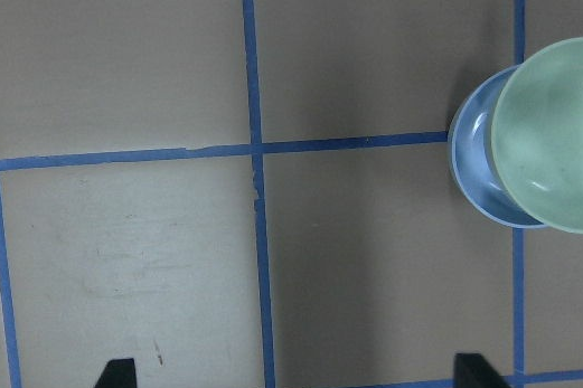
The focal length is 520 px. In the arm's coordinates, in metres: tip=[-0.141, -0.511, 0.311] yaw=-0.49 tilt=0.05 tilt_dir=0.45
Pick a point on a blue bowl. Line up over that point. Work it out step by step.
Blue bowl: pixel (473, 173)
Going straight down, the gripper lands at: (257, 218)
Offset right in the picture ≈ 0.187 m
Offset up in the picture ≈ 0.038 m
Picture right, in the arm's axes = (cos(yaw), sin(yaw)) = (cos(-0.49), sin(-0.49)) = (0.882, -0.471)
Picture up, in the arm's axes = (-sin(yaw), cos(yaw)) = (0.471, 0.882)
Move = offset right * picture right + offset up * picture up = 0.187 * (0.882, -0.471) + 0.038 * (0.471, 0.882) = (0.183, -0.055) m
New position = tip + move = (-0.141, -0.511) + (0.183, -0.055) = (0.042, -0.566) m
Distance to move = sqrt(0.183^2 + (-0.055)^2) = 0.191 m
Lined up to begin with (within 0.02 m)? 0.191 >= 0.02, so no
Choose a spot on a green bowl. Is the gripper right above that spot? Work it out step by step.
Green bowl: pixel (547, 123)
Going straight down, the gripper lands at: (257, 218)
Offset right in the picture ≈ 0.257 m
Offset up in the picture ≈ 0.081 m
Picture right, in the arm's axes = (cos(yaw), sin(yaw)) = (cos(-0.49), sin(-0.49)) = (0.882, -0.471)
Picture up, in the arm's axes = (-sin(yaw), cos(yaw)) = (0.471, 0.882)
Move = offset right * picture right + offset up * picture up = 0.257 * (0.882, -0.471) + 0.081 * (0.471, 0.882) = (0.265, -0.050) m
New position = tip + move = (-0.141, -0.511) + (0.265, -0.050) = (0.124, -0.561) m
Distance to move = sqrt(0.265^2 + (-0.050)^2) = 0.270 m
Lined up (within 0.02 m)? 0.270 >= 0.02, so no
